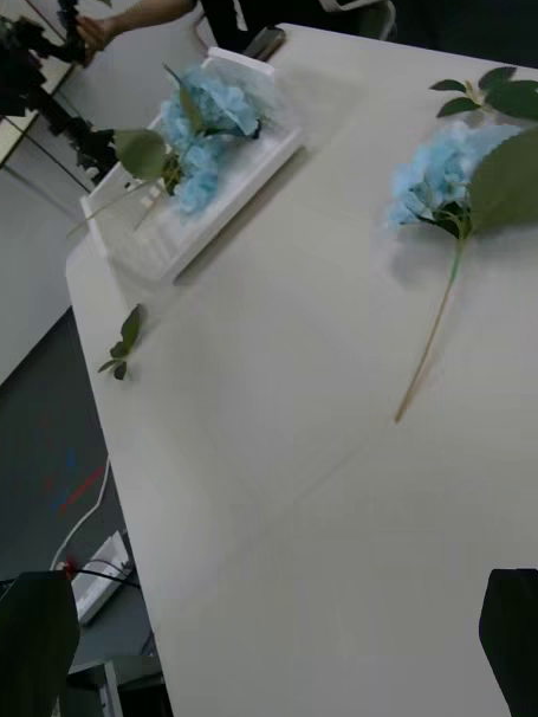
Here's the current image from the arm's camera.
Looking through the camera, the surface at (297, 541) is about 44.2 cm away.
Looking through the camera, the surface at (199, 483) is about 54.6 cm away.
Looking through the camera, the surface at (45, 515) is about 201.0 cm away.
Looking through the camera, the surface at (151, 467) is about 60.6 cm away.
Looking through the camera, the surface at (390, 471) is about 41.8 cm away.
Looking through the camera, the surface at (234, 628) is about 44.1 cm away.
